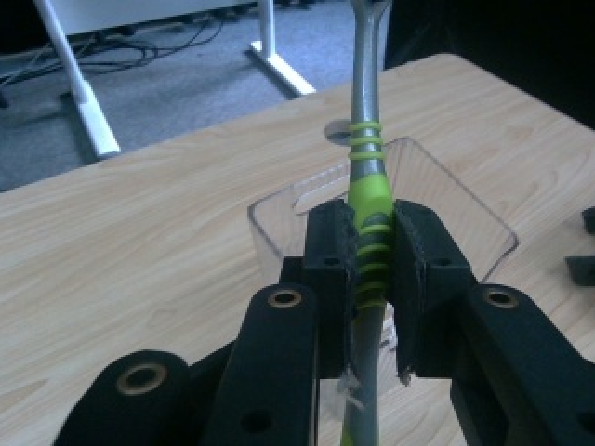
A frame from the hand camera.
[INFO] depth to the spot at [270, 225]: 21.3cm
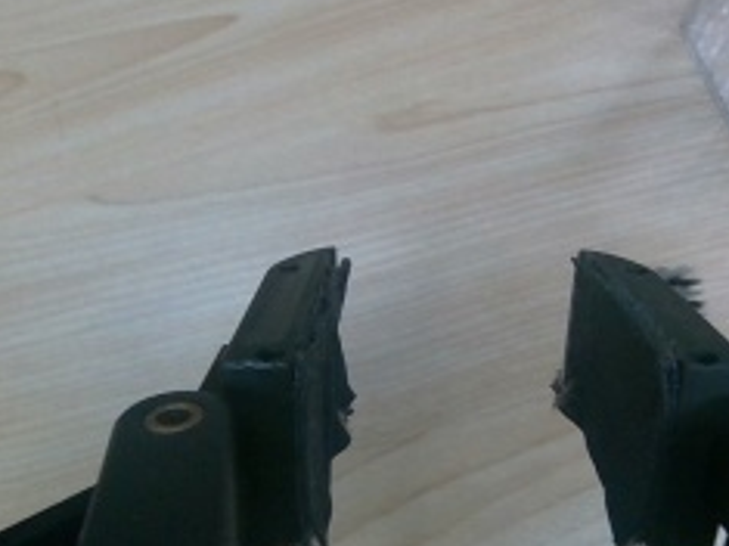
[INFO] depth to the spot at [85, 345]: 19.5cm
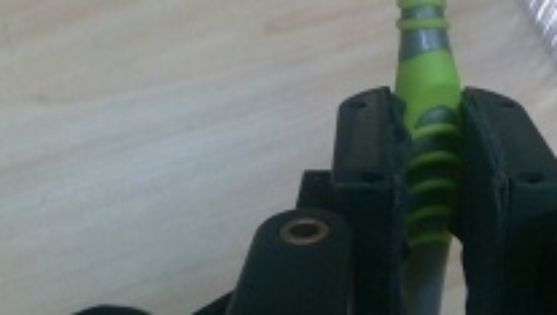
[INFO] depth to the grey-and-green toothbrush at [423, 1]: 10.5cm
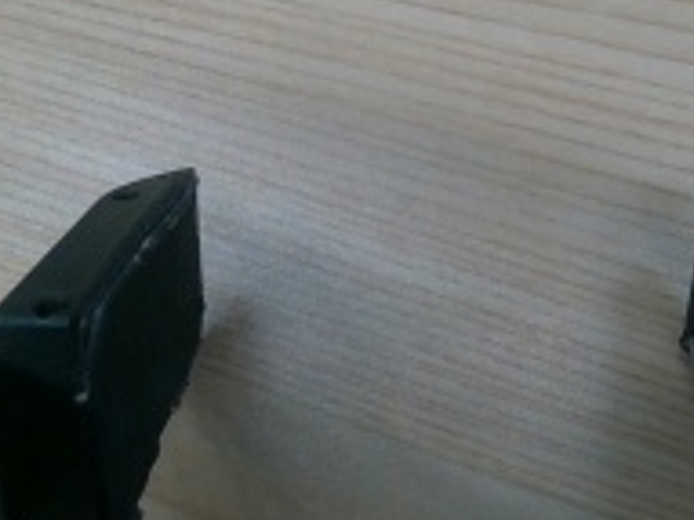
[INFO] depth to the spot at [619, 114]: 11.9cm
